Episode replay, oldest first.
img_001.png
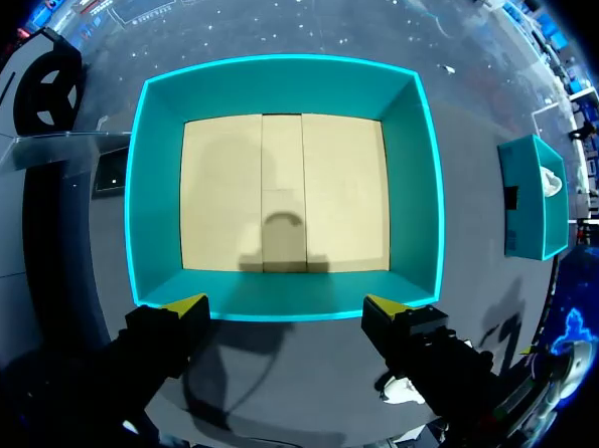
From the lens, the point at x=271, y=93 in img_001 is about 0.27 metres away.
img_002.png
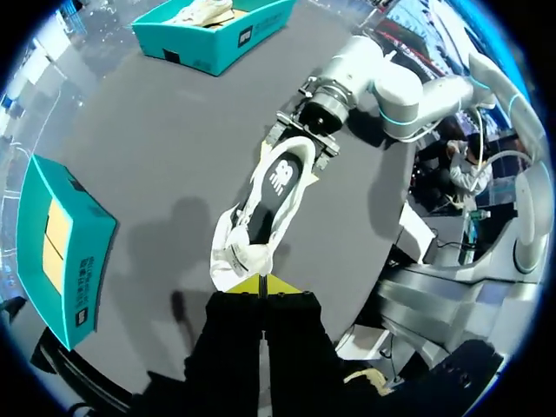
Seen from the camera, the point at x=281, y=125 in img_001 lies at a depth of 0.33 metres.
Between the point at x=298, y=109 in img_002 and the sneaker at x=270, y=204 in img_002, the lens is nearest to the sneaker at x=270, y=204 in img_002.
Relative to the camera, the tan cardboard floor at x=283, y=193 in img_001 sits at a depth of 0.33 metres.
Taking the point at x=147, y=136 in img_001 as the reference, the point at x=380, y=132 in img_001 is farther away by 0.12 metres.
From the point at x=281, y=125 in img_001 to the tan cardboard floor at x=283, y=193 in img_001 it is 0.12 metres.
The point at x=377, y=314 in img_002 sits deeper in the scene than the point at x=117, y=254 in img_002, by 0.37 metres.
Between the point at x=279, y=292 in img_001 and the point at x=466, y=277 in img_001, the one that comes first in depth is the point at x=279, y=292 in img_001.
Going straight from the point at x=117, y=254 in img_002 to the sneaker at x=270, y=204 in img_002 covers 0.35 metres.
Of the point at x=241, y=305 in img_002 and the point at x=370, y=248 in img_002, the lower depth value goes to the point at x=241, y=305 in img_002.
